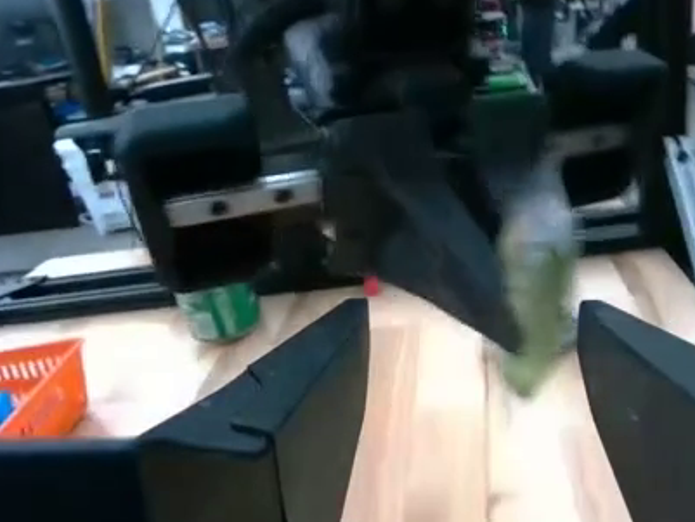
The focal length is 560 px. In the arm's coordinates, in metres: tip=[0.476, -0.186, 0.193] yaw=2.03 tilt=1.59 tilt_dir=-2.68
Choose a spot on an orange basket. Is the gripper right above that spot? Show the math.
Orange basket: at (44, 387)
Spot straight below the gripper: below the image
Offset right in the image ≈ -0.284 m
Offset up in the image ≈ 0.220 m
Image right, in the arm's axes = (cos(yaw), sin(yaw)) = (cos(2.03), sin(2.03)) = (-0.443, 0.896)
Image up, in the arm's axes = (-sin(yaw), cos(yaw)) = (-0.896, -0.443)
Move = offset right · image right + offset up · image up = -0.284 · (-0.443, 0.896) + 0.220 · (-0.896, -0.443) = (-0.071, -0.352) m
Goal = tip + move = (0.476, -0.186) + (-0.071, -0.352) = (0.405, -0.538) m
Distance to move = √((-0.071)² + (-0.352)²) = 0.359 m
Lined up (within 0.02 m)? 0.359 ≥ 0.02, so no
